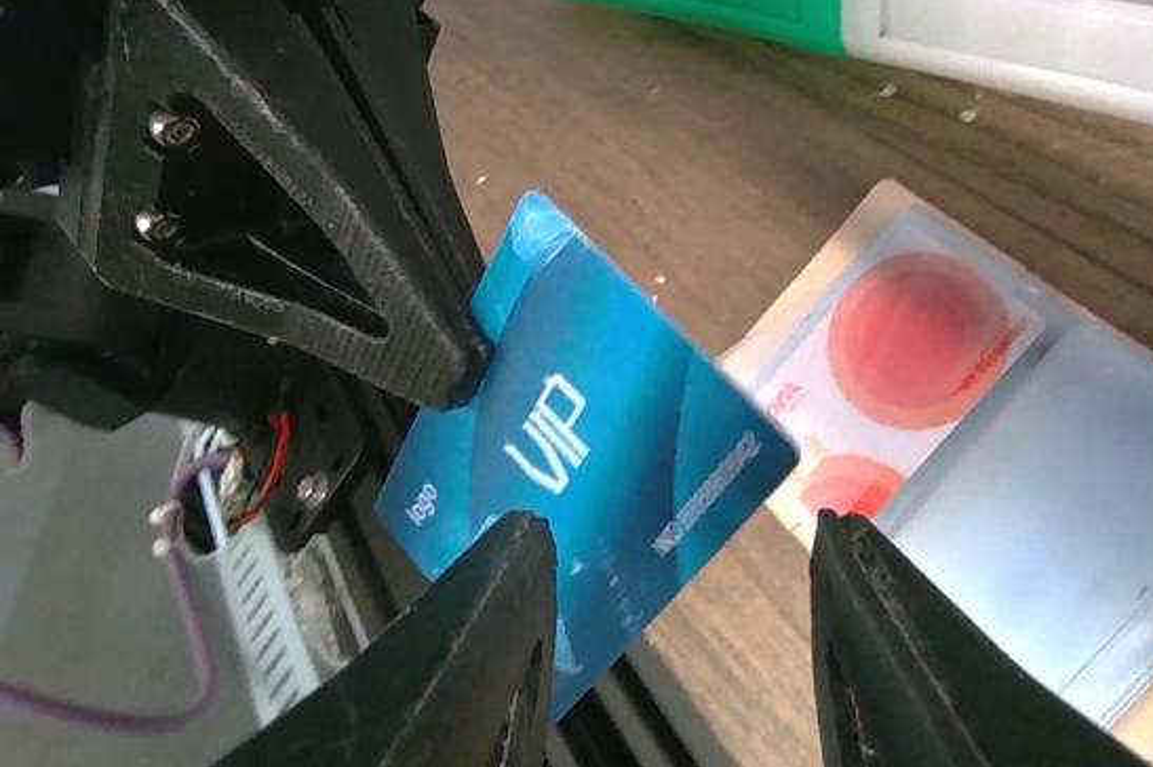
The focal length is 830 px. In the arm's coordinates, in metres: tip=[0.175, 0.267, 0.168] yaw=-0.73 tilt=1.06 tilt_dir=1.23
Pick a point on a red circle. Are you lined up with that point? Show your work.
Red circle: pixel (920, 325)
Spot straight below the gripper: (1013, 639)
Offset right in the picture ≈ -0.010 m
Offset up in the picture ≈ 0.086 m
Picture right, in the arm's axes = (cos(yaw), sin(yaw)) = (cos(-0.73), sin(-0.73)) = (0.745, -0.667)
Picture up, in the arm's axes = (-sin(yaw), cos(yaw)) = (0.667, 0.745)
Move = offset right × picture right + offset up × picture up = -0.010 × (0.745, -0.667) + 0.086 × (0.667, 0.745) = (0.050, 0.071) m
Target = tip + move = (0.175, 0.267) + (0.050, 0.071) = (0.225, 0.338) m
Length of the move = √(0.050² + 0.071²) = 0.087 m
Lined up (within 0.02 m)? 0.087 ≥ 0.02, so no
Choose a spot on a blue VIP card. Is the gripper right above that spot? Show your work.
Blue VIP card: pixel (601, 426)
Spot straight below the gripper: (1013, 639)
Offset right in the picture ≈ -0.019 m
Offset up in the picture ≈ 0.022 m
Picture right, in the arm's axes = (cos(yaw), sin(yaw)) = (cos(-0.73), sin(-0.73)) = (0.745, -0.667)
Picture up, in the arm's axes = (-sin(yaw), cos(yaw)) = (0.667, 0.745)
Move = offset right × picture right + offset up × picture up = -0.019 × (0.745, -0.667) + 0.022 × (0.667, 0.745) = (0.001, 0.029) m
Target = tip + move = (0.175, 0.267) + (0.001, 0.029) = (0.176, 0.296) m
Length of the move = √(0.001² + 0.029²) = 0.029 m
Lined up (within 0.02 m)? 0.029 ≥ 0.02, so no
